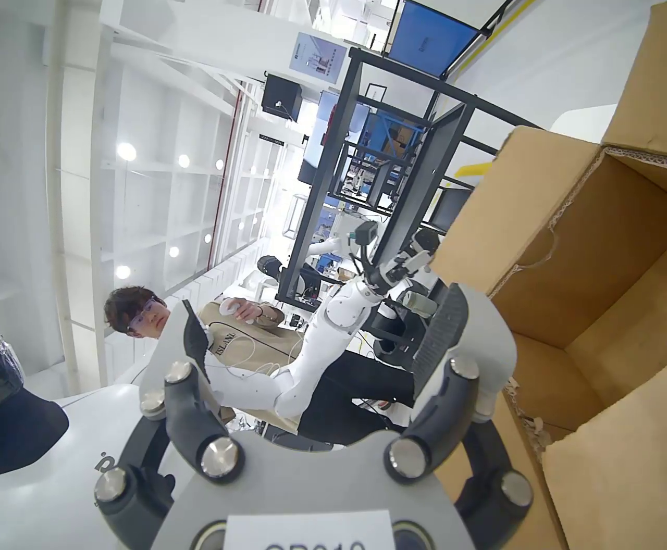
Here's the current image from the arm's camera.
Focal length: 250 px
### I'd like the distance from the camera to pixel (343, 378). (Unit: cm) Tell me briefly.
The z-distance from the camera to pixel (343, 378) is 95.4 centimeters.

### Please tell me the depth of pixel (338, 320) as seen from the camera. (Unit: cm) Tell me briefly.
The camera is separated from pixel (338, 320) by 58.4 centimeters.

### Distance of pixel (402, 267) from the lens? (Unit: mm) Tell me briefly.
Relative to the camera, pixel (402, 267) sits at a depth of 501 millimeters.

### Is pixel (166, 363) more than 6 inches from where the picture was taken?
nope

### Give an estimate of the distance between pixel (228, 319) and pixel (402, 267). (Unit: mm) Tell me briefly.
The direct distance between pixel (228, 319) and pixel (402, 267) works out to 810 millimeters.

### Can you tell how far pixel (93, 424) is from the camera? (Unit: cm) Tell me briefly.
Pixel (93, 424) has a depth from the camera of 31.5 centimeters.

